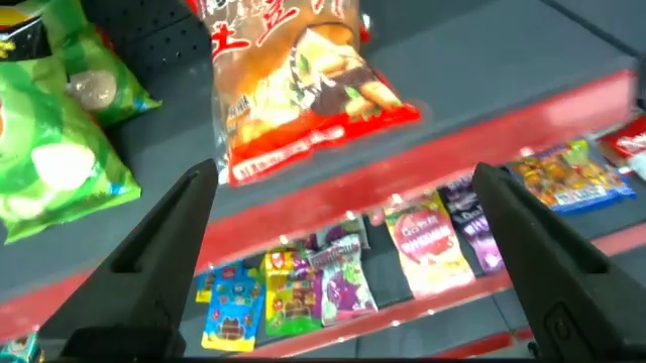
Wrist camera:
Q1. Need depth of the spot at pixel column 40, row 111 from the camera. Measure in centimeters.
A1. 31.5

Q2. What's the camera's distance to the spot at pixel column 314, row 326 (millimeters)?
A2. 611

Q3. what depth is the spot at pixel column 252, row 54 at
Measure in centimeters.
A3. 28.1

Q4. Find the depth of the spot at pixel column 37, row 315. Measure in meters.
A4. 0.326

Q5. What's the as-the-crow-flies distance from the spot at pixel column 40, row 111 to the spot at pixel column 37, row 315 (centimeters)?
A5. 19.8

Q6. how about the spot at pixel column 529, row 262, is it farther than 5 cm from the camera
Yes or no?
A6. Yes

